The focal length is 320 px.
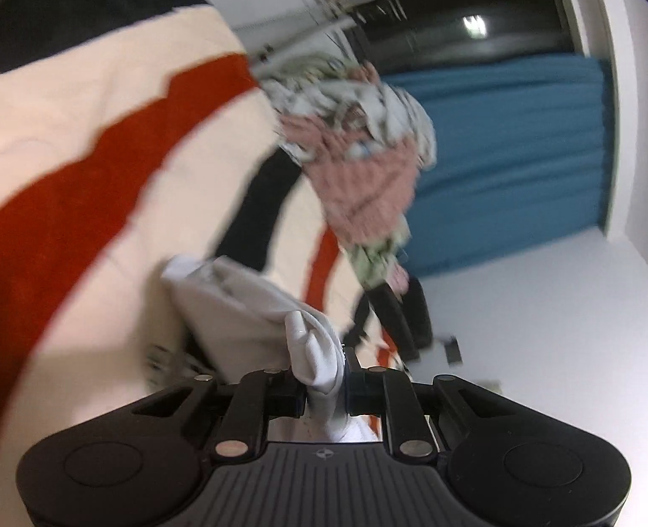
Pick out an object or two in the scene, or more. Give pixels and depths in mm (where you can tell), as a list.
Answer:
- white garment (246, 312)
- blue curtain (512, 156): 1556 mm
- pink towel (364, 186): 1120 mm
- striped blanket (90, 126): 186 mm

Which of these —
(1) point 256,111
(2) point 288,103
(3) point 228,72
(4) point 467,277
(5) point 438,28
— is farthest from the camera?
(4) point 467,277

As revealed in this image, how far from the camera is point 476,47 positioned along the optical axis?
51.14 inches

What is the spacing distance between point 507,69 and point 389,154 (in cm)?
93.1

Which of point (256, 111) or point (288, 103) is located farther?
point (288, 103)

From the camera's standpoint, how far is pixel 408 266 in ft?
7.234

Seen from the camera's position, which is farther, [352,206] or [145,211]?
[352,206]

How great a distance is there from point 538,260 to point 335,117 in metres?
1.780

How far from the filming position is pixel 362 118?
106.8cm

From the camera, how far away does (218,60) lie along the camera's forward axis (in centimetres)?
38.4

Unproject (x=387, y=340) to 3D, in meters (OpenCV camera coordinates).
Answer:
(0.187, 0.226, 0.900)

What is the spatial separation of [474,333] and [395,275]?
0.661 metres

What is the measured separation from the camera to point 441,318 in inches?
78.07

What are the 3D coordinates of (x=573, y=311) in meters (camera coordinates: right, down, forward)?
(1.582, 0.272, 1.518)

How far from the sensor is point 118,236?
203 millimetres

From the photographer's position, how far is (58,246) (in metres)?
0.150

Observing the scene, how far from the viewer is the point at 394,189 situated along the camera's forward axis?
120.1 cm

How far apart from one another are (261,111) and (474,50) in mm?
1546
